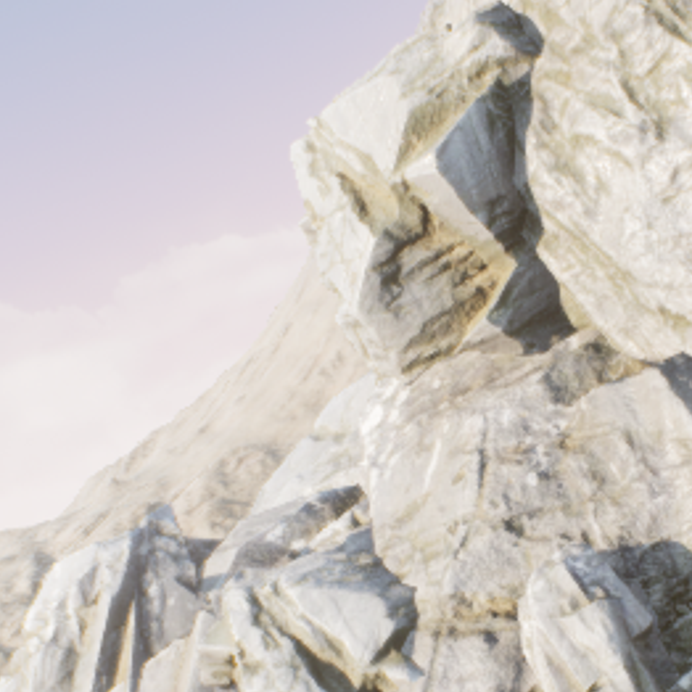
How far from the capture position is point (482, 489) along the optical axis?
1987 centimetres

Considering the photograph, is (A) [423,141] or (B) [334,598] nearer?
(B) [334,598]

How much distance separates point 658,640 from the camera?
15171mm

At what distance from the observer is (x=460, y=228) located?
23279mm

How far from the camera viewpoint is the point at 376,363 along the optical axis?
87.5ft

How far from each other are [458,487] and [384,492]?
115 inches

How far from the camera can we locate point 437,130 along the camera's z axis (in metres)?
23.4

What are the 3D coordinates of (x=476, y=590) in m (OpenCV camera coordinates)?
(2.93, 5.49, 18.16)

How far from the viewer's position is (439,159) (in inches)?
862

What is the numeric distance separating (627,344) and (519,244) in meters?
4.23

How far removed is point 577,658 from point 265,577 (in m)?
9.61

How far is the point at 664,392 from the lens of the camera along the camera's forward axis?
1844 cm

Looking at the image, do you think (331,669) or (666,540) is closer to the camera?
(666,540)

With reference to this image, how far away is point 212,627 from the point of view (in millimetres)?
21659

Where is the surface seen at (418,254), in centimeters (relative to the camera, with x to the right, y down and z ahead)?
(219, -238, 2443)

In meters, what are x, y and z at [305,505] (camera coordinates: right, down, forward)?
(-1.09, 4.73, 24.73)

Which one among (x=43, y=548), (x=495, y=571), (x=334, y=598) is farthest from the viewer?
(x=43, y=548)

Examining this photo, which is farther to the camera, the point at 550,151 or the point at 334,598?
the point at 550,151

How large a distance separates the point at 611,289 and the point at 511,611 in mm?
8351

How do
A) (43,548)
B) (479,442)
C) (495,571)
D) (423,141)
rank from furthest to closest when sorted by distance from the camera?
(43,548) > (423,141) > (479,442) > (495,571)

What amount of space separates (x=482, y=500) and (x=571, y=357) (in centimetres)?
453

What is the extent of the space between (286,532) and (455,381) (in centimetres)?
645

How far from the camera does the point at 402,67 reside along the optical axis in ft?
79.4
